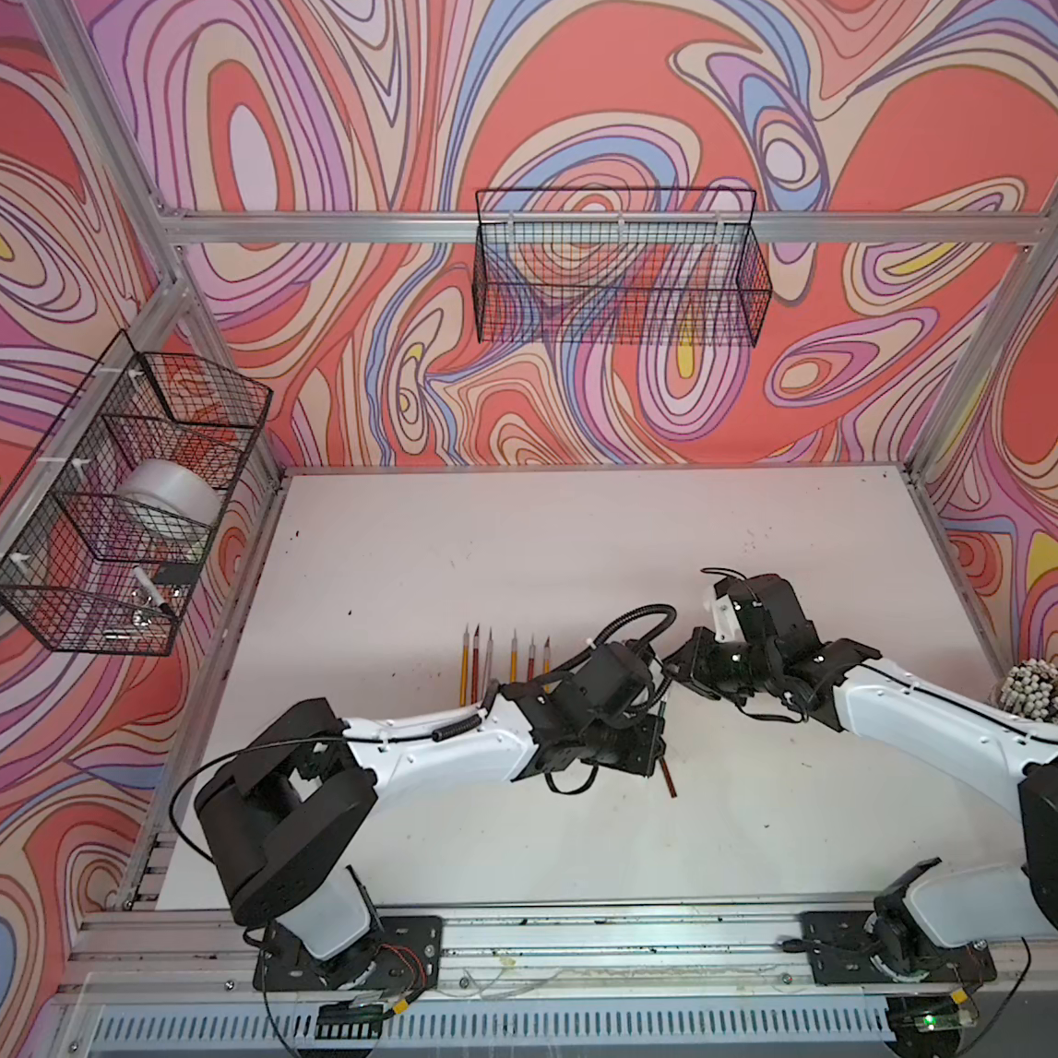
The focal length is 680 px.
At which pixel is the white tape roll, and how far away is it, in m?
(166, 493), 0.757 m
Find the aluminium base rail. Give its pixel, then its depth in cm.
(688, 969), 74.6 cm
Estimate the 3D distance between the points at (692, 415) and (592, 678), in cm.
65.7
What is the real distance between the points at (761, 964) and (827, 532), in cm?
66.0
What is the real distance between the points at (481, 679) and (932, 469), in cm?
90.2
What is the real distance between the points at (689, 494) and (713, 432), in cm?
12.1
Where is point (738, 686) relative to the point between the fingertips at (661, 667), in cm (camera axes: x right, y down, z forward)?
6.8, -0.2, -11.9
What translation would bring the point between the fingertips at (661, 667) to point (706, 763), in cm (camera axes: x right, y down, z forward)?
6.2, 13.2, 2.5
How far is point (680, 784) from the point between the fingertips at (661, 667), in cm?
15.9
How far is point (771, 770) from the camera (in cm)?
88.6
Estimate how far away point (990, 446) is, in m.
1.068
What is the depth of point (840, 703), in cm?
61.1
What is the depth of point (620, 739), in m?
0.725
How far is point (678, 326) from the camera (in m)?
1.064
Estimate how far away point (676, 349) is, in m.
1.098
